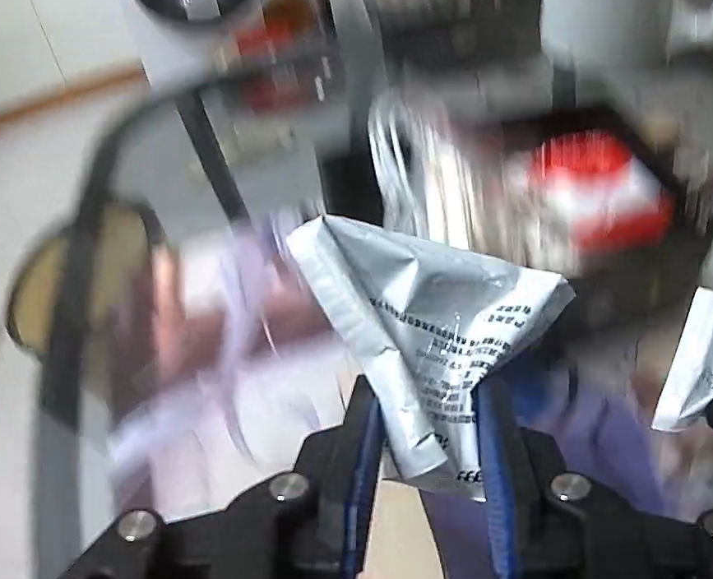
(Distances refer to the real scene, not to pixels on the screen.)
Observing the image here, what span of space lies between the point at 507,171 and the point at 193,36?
1.35m

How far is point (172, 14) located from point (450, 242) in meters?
1.37

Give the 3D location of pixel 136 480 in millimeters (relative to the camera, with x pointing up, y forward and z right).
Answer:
(-105, 246, -123)

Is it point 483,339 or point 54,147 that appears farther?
point 54,147

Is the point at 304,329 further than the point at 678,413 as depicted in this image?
Yes

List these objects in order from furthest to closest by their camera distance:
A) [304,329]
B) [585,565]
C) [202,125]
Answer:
1. [202,125]
2. [304,329]
3. [585,565]

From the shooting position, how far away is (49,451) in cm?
27.4

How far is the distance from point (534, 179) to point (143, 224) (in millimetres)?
327

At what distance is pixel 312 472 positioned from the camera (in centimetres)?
8.9

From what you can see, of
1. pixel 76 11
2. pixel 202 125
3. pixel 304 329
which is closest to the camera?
pixel 304 329

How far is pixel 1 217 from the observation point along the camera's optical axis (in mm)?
1270

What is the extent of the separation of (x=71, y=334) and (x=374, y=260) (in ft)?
1.01

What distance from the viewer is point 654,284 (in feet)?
0.69

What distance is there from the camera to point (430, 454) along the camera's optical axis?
0.11 meters

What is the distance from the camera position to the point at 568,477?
0.08 m

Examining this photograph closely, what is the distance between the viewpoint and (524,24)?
0.51 m

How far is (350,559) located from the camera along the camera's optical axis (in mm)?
73

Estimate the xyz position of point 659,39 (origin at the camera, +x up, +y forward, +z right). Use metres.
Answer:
(0.230, 0.361, 0.272)

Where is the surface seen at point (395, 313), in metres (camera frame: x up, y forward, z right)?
(-0.006, 0.122, 0.009)

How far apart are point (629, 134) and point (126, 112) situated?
0.52 m

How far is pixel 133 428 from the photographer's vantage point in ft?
0.87

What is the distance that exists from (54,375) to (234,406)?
0.515 feet

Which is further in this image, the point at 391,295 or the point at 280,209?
the point at 280,209
